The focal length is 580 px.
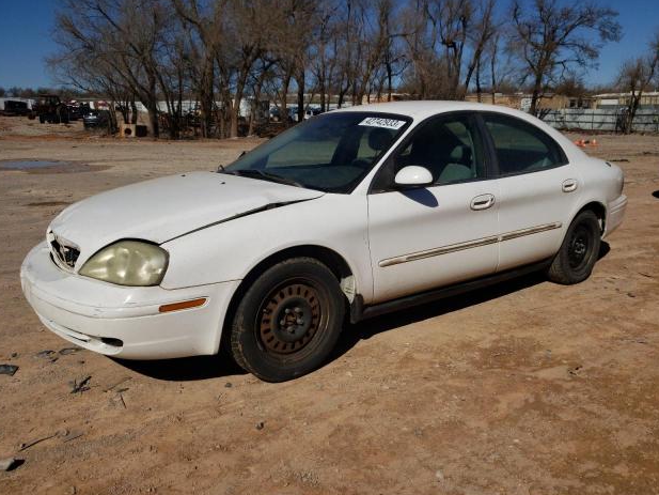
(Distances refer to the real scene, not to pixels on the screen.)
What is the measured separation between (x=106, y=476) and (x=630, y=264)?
530 cm

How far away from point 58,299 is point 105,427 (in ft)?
2.30

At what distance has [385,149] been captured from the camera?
3779 millimetres

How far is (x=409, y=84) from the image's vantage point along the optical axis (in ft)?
139

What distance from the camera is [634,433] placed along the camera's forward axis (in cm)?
290

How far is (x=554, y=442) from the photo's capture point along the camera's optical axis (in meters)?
2.83

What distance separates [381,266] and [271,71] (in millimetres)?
36605

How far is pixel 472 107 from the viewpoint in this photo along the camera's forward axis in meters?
4.36

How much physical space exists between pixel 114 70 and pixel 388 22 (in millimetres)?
18019

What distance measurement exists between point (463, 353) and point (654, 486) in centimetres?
145

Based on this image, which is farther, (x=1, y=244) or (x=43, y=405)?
(x=1, y=244)

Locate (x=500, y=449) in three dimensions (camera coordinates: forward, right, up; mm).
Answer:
(2771, 815, -963)

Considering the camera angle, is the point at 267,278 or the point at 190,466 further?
the point at 267,278

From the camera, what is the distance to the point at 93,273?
3.03 meters

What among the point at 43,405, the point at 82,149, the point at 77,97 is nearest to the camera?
the point at 43,405

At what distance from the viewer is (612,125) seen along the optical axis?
141ft

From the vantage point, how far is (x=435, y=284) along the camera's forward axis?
3981 millimetres

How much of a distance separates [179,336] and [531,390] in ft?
6.53

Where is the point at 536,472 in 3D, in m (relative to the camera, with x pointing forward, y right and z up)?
(2.60, 0.93, -1.00)

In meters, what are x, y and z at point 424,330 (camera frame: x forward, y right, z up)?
(4.17, 0.68, -0.60)

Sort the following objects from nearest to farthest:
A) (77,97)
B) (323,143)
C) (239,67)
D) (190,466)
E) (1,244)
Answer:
(190,466)
(323,143)
(1,244)
(239,67)
(77,97)

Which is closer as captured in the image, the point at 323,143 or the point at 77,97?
the point at 323,143

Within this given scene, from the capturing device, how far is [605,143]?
28.2m
